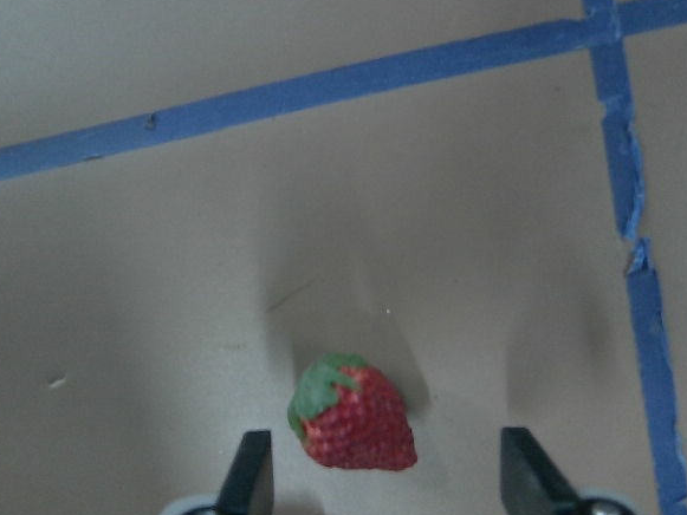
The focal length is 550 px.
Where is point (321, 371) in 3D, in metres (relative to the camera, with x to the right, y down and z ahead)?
(-0.006, 0.033, 0.157)

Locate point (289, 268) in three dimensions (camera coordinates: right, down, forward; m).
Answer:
(-0.017, 0.004, 0.172)

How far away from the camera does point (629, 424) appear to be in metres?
0.17

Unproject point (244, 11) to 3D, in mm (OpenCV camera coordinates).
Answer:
(-30, -74, 166)

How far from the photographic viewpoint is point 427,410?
174 millimetres

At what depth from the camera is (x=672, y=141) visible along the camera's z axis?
0.16 metres

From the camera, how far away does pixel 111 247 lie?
176 mm

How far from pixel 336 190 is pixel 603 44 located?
0.09 metres

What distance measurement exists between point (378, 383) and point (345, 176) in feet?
0.21

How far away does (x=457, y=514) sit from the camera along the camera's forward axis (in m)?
0.18

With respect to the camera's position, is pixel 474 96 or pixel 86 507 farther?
pixel 86 507

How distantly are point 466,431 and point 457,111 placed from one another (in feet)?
0.33

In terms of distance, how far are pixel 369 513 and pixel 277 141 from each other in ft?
0.40

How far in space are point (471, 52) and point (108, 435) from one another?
6.60 inches

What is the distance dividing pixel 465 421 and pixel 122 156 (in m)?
0.14

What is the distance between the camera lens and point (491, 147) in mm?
165

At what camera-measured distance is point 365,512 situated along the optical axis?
0.18 metres

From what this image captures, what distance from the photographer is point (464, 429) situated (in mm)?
174

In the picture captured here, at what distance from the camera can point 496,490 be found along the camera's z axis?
17.5 centimetres
